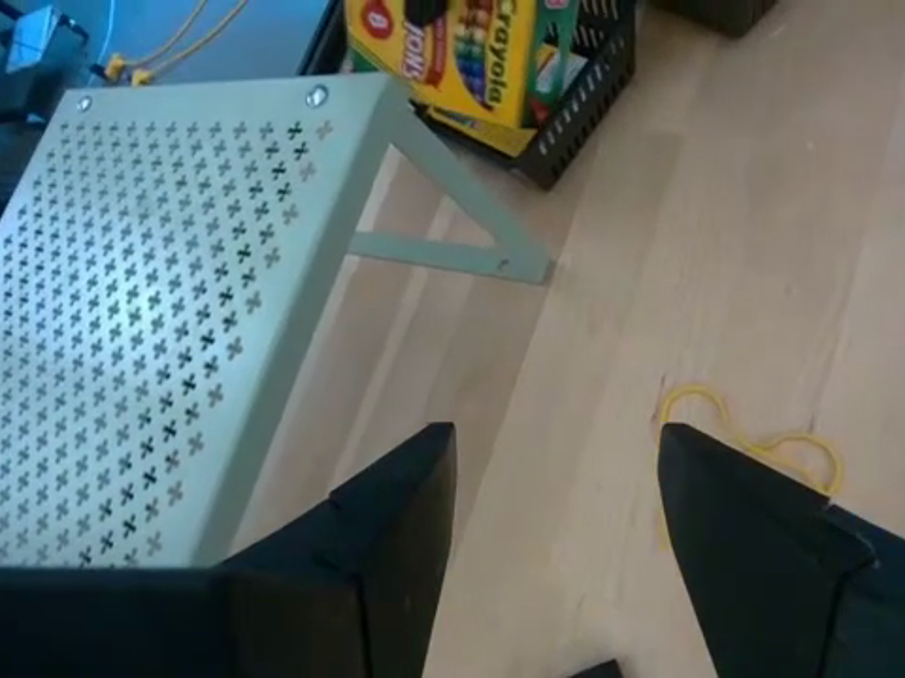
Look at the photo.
In the gripper's camera frame: up or down to point at the black slotted basket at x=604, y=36?
A: up B: down
Answer:
A
Give the horizontal offset in the image from the fingertips to the black slotted basket.
A: right 0.046 m B: left 0.046 m
Answer:
A
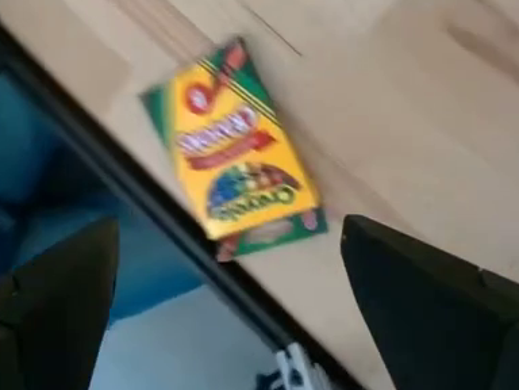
Give the horizontal offset in the image from the fingertips to the yellow crayon box at x=248, y=184.
Answer:
Right 0.019 m
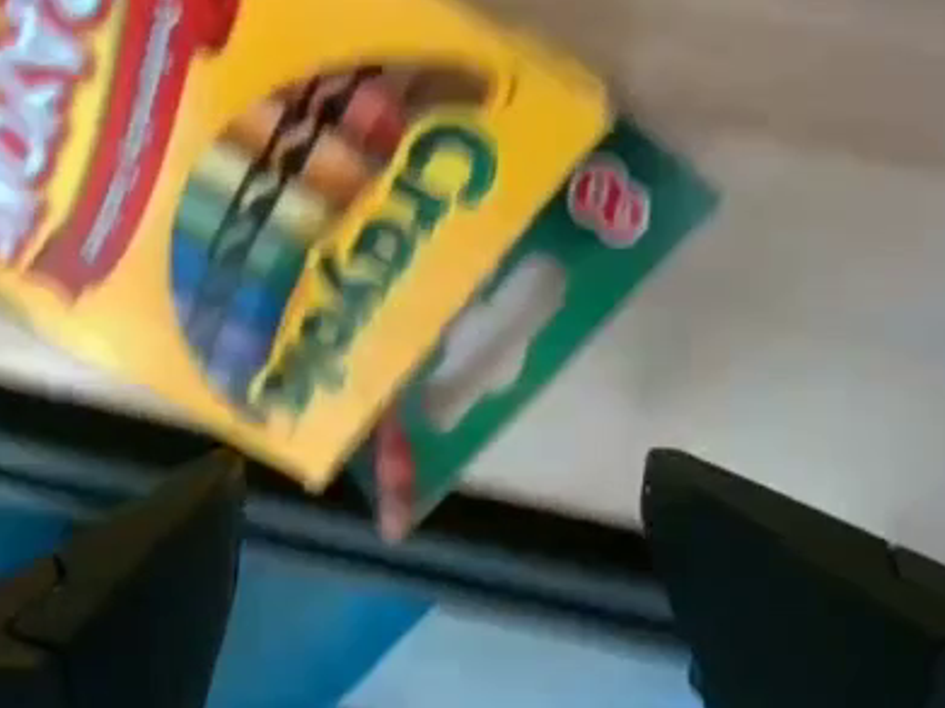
Give the horizontal offset in the image from the fingertips to the crayon box at x=170, y=124.
A: left 0.036 m B: right 0.036 m
Answer:
A
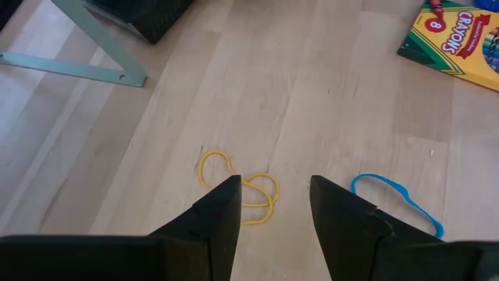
Give the horizontal offset in the image from the fingertips to the crayon box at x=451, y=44.
A: right 0.173 m B: left 0.173 m
Answer:
A
